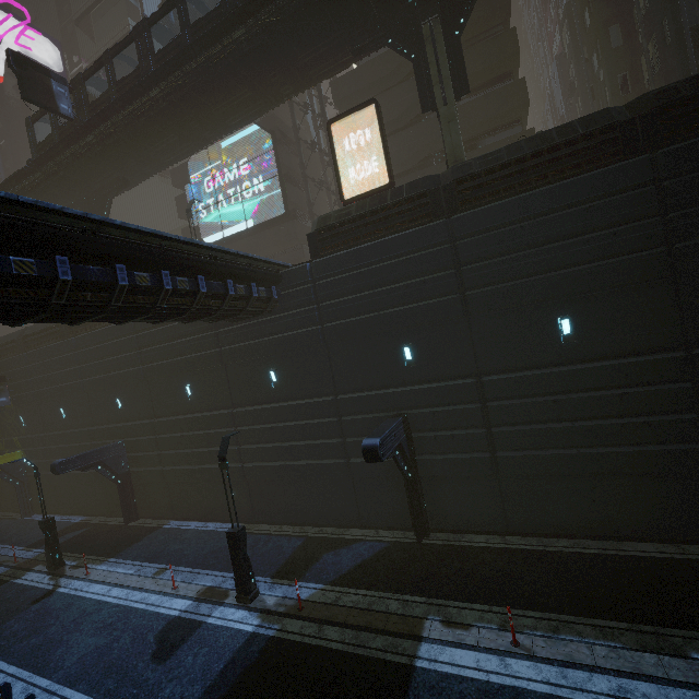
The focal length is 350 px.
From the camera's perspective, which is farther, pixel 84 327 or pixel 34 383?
pixel 34 383

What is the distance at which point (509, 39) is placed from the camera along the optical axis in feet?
68.0

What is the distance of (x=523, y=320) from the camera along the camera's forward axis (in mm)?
12242

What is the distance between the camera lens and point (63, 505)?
25.1 meters

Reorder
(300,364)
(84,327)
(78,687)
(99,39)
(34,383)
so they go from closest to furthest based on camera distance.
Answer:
(78,687) → (300,364) → (84,327) → (34,383) → (99,39)

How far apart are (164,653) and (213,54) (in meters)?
24.8

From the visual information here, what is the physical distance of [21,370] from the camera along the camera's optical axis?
25500 mm

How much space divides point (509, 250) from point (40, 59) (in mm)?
60042

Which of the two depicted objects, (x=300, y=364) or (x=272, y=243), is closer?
(x=300, y=364)

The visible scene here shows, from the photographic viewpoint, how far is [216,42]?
1722 cm

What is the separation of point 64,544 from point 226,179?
2779 centimetres

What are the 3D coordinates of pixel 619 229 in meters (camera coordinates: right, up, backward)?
(8.34, 3.69, -10.78)

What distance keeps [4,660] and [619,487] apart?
20918 mm

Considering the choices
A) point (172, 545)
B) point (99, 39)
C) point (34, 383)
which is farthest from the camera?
point (99, 39)

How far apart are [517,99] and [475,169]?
500 inches

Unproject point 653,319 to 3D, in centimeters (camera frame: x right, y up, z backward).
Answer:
(940, 93, -1080)

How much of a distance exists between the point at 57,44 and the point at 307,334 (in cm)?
5810

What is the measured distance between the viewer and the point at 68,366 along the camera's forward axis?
23.2m

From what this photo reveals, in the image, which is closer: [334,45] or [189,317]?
[189,317]

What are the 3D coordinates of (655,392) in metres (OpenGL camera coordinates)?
(9.42, -1.33, -10.75)

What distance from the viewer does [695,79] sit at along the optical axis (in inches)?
413

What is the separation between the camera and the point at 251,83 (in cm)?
1922

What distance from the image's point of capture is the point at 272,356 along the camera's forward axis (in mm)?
16672
